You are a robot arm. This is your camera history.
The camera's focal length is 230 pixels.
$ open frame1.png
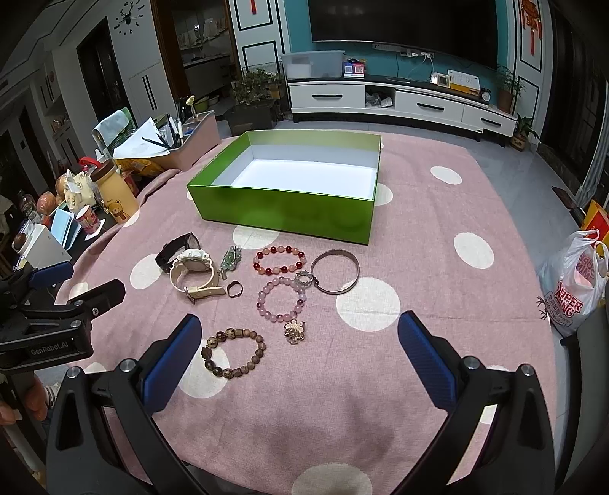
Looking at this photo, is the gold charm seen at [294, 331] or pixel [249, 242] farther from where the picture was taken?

pixel [249, 242]

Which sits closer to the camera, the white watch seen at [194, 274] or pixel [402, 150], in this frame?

white watch seen at [194, 274]

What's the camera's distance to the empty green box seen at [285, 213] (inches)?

12.0

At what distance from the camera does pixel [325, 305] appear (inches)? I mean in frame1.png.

10.0

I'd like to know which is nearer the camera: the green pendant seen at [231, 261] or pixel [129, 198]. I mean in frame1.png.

green pendant seen at [231, 261]

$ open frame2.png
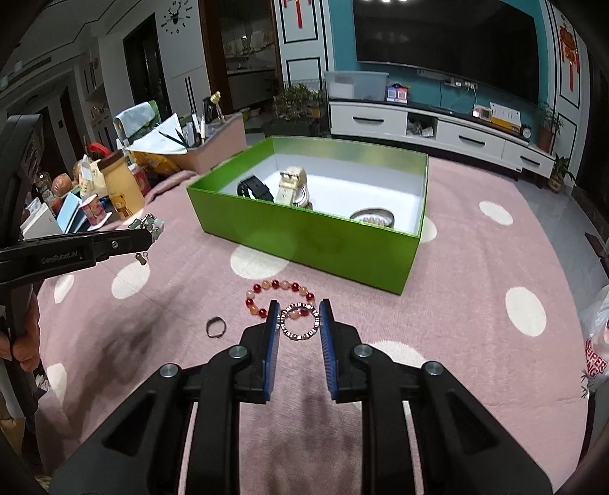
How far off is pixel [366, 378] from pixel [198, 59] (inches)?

119.7

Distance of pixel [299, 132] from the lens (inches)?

65.3

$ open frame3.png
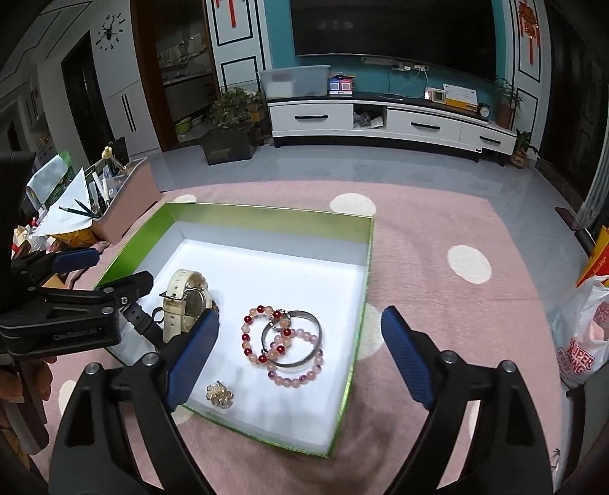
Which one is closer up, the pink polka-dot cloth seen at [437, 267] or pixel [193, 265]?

pink polka-dot cloth seen at [437, 267]

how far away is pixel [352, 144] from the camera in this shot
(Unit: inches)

64.0

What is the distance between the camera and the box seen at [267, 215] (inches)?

10.1

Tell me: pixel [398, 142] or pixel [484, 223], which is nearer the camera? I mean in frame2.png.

pixel [484, 223]

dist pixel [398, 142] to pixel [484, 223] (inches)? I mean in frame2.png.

63.7

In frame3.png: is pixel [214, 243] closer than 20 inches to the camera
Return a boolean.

true

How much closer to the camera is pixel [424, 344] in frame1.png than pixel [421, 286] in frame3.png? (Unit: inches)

6.5

